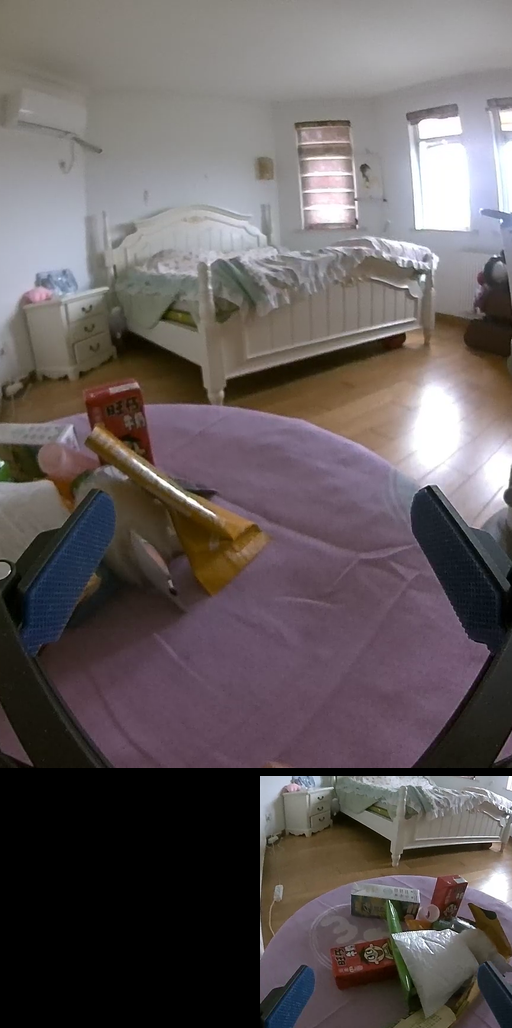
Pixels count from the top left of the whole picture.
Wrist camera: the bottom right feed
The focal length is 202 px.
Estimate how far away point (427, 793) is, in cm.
148.0
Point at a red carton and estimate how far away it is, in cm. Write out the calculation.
Position in the image: (363, 960)
Opposite edges: (358, 943), (367, 983)
Apparent span = sqrt((367 - 358)^2 + (983 - 943)^2) = 41 px
Physical span: about 5.2 cm
Distance = focal length * physical span / apparent span = 202 * 5.2 / 41 = 25.6 cm
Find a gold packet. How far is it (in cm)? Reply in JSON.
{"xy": [491, 929], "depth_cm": 25.6}
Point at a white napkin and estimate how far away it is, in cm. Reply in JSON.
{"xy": [433, 965], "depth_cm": 20.8}
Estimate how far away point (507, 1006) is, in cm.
7.0
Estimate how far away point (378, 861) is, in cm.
182.1
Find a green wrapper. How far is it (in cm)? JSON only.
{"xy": [397, 958], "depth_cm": 21.7}
